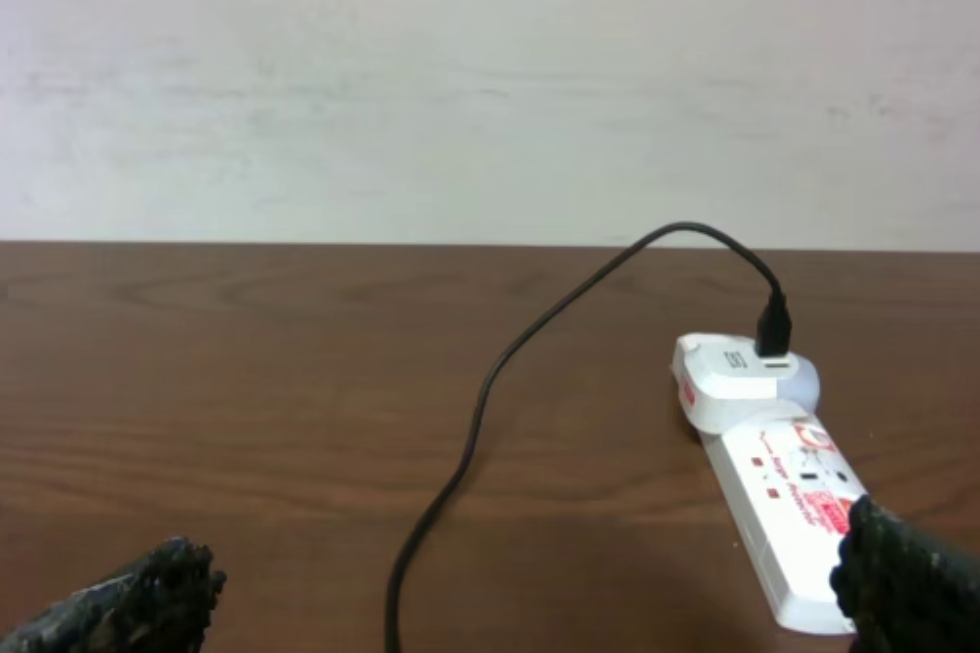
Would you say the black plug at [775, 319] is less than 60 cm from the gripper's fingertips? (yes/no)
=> Yes
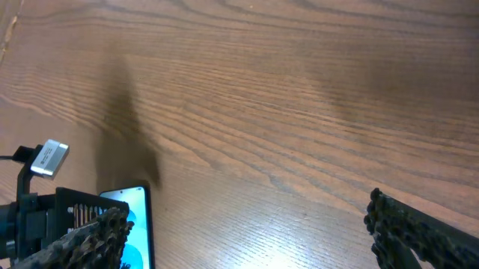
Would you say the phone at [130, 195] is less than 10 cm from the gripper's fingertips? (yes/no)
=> No
